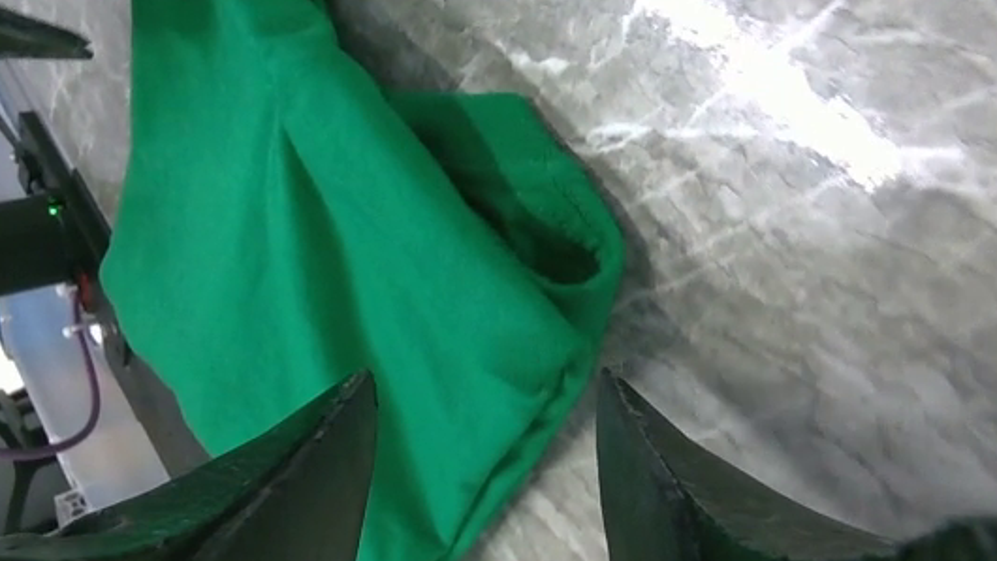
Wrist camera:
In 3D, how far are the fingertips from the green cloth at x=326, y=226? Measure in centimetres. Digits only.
8.0

